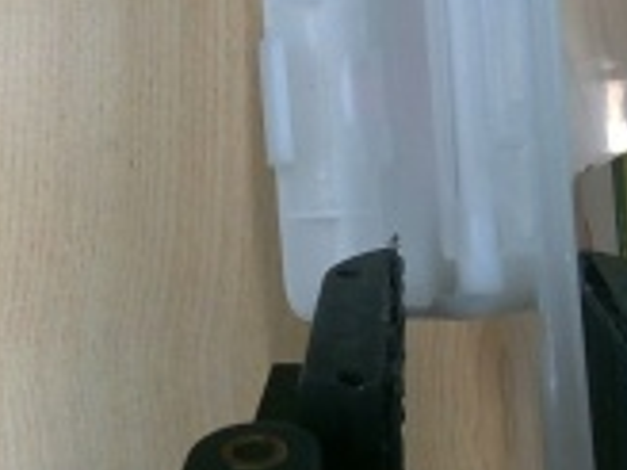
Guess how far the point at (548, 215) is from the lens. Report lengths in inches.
3.2 inches
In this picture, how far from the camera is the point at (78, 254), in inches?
7.5 inches
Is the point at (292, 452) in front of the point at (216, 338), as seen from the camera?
yes
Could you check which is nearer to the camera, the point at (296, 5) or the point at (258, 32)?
the point at (296, 5)
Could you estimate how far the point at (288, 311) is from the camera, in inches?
7.2 inches
